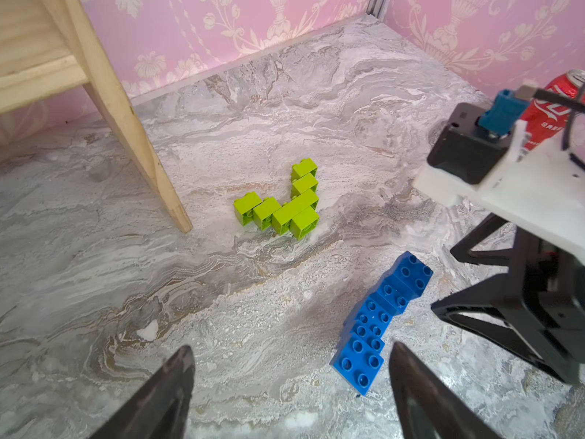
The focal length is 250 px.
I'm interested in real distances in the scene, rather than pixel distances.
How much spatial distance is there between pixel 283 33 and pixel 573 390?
0.719 m

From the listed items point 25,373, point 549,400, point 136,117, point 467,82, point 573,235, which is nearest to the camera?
point 573,235

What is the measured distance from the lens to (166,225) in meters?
0.321

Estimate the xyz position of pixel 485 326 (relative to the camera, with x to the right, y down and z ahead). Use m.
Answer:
(0.141, 0.073, 0.180)

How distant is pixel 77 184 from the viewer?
33.2 cm

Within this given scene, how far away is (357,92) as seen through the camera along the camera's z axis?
485 mm

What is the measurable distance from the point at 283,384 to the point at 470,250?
8.78 inches

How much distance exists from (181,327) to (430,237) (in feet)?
1.124

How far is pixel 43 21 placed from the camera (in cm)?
13.8

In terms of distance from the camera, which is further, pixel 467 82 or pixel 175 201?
pixel 467 82

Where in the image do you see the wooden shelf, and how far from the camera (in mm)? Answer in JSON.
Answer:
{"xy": [116, 114], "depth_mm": 161}

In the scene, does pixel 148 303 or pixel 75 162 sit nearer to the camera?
pixel 148 303

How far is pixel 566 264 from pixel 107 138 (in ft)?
1.656

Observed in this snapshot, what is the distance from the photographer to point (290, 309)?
0.960 feet

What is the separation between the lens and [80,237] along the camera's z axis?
30.2cm

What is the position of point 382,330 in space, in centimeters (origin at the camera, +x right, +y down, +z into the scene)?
(9.1, 10.4, 24.8)

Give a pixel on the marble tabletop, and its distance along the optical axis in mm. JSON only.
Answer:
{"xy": [59, 247], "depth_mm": 294}

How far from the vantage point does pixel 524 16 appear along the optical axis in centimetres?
47.5

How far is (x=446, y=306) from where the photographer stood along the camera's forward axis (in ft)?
0.619
